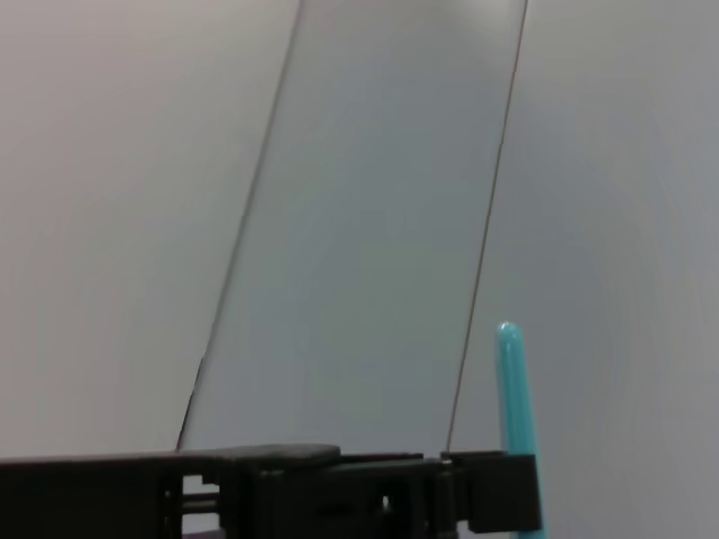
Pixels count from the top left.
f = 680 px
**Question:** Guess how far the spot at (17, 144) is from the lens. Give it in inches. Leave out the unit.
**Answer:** 27.4

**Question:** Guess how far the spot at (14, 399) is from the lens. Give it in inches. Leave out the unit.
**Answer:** 26.8

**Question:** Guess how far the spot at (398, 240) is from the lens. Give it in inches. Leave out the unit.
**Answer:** 25.3

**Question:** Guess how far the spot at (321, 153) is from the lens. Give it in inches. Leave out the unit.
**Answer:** 30.9

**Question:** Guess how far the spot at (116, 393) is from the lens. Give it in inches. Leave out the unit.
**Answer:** 29.4

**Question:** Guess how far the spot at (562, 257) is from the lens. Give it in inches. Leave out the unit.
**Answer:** 19.9

